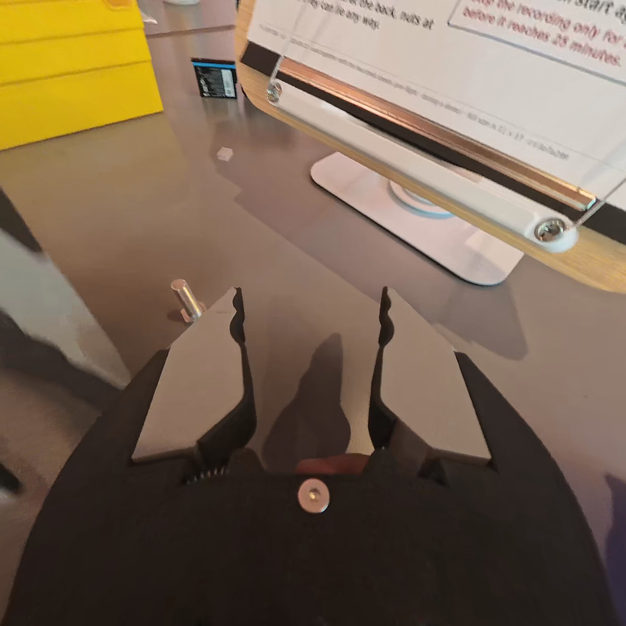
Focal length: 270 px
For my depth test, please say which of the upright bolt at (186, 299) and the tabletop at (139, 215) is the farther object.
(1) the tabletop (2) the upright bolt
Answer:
1
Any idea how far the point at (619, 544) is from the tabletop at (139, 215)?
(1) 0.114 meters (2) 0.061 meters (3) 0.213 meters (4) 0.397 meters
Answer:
4
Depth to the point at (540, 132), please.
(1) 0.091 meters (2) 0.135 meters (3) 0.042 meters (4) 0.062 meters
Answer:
2
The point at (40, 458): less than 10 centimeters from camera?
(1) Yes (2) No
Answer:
2
